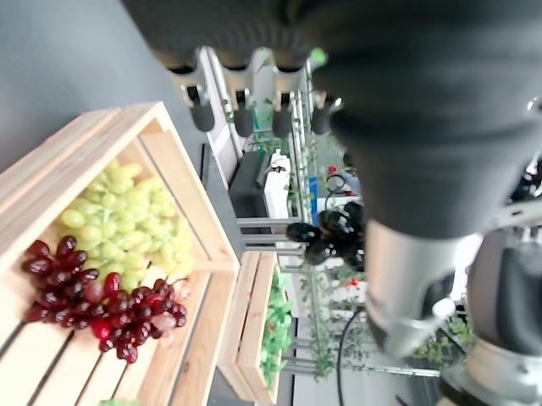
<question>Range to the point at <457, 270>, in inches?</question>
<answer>The camera is 3.4 inches from the point at <457, 270>.</answer>
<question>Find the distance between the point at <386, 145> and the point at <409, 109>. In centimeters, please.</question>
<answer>approx 1.0 centimeters</answer>
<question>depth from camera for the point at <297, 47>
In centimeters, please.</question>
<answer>7.1 centimeters.</answer>
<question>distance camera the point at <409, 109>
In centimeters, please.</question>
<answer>Roughly 5.4 centimeters from the viewpoint.</answer>
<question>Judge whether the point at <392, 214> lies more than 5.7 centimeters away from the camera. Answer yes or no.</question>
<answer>Yes.</answer>
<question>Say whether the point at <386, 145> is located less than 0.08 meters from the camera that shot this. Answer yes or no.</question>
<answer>Yes.</answer>
